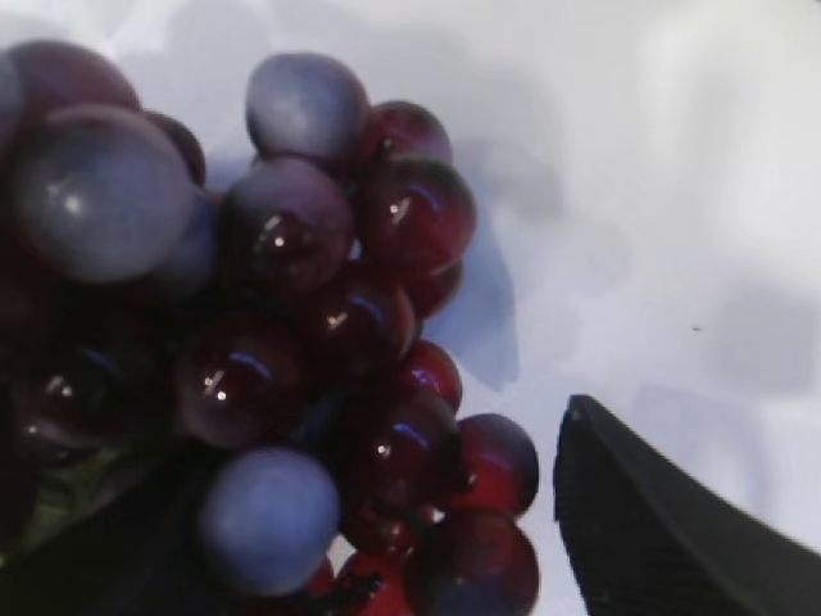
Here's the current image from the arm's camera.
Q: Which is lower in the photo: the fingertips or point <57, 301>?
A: the fingertips
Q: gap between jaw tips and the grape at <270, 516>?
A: around 4.8cm
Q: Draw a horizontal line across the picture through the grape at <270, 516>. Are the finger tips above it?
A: yes
